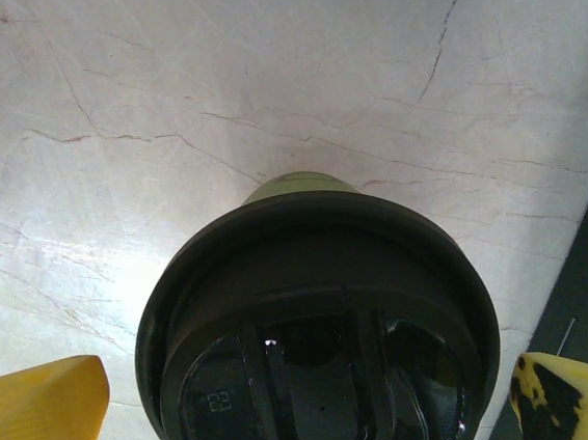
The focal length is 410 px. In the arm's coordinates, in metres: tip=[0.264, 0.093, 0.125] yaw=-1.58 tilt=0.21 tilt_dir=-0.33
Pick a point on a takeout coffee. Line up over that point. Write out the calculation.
Takeout coffee: at (318, 335)
Spot straight below the gripper: (309, 376)
Gap right in the picture ≈ 0.001 m
Gap up in the picture ≈ 0.017 m
Picture right, in the arm's axes = (cos(yaw), sin(yaw)) = (cos(-1.58), sin(-1.58)) = (-0.009, -1.000)
Picture up, in the arm's axes = (-sin(yaw), cos(yaw)) = (1.000, -0.009)
Move = gap right × picture right + gap up × picture up = 0.001 × (-0.009, -1.000) + 0.017 × (1.000, -0.009) = (0.017, -0.001) m
Target = tip + move = (0.264, 0.093) + (0.017, -0.001) = (0.281, 0.092) m
Length of the move = √(0.017² + (-0.001)²) = 0.017 m
Lined up to begin with (within 0.02 m)? 0.017 < 0.02, so yes
